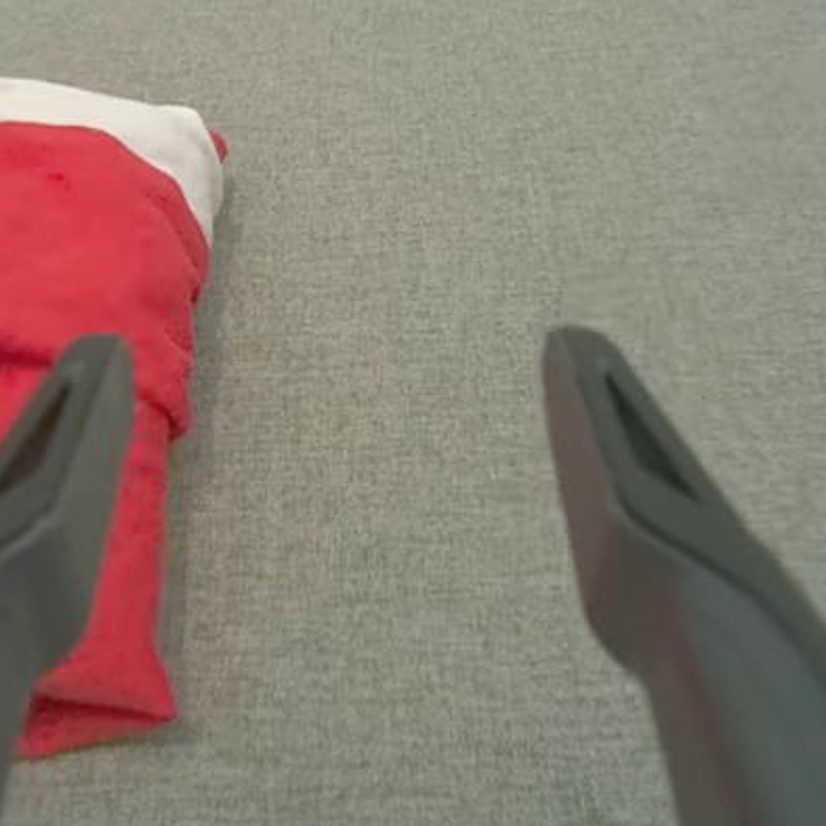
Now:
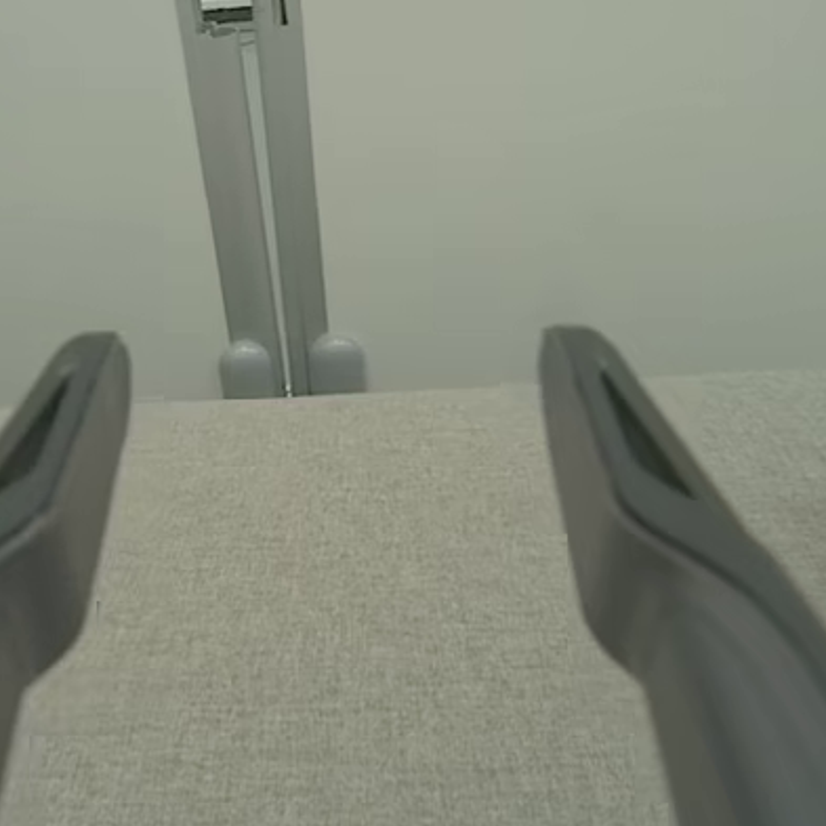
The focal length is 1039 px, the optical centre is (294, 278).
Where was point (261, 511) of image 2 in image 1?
[121, 31]
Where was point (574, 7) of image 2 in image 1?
out of view
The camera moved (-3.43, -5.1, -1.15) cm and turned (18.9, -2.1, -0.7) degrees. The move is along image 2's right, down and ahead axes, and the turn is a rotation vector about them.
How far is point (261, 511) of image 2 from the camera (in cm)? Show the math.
Match in image 1: (121, 31)
Lens distortion: small
Without the rotation = (121, 31) rotated by (-18.9, 2.1, 0.7) degrees = (165, 377)
Disparity in y = 377 - 511 = -134 px
Pixels from centre = 377 - 278 = 99 px
Depth = (focal length × move down - pixels from centre × move ahead) / disparity = (1039 × (-5.1) - 99 × (-1.15)) / (-134) = (-5298.9 - (-113.85)) / (-134) = -5185.05 / (-134) = 38.7 cm
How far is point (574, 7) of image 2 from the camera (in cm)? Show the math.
Match in image 1: out of view, so can't triangulate
Depth ≈ 64.6 cm
